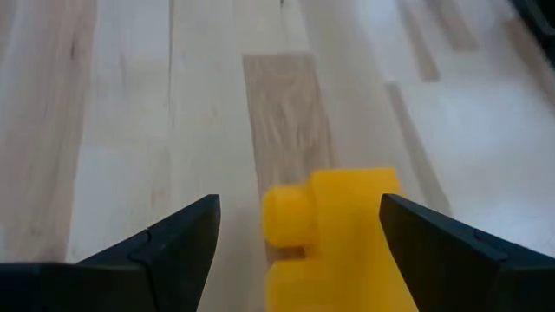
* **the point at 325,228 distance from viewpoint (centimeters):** 11.2
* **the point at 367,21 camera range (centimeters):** 20.4
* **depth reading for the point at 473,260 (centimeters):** 6.3
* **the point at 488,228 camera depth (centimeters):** 15.2
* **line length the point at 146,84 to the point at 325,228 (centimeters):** 12.7
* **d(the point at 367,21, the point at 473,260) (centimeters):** 18.8
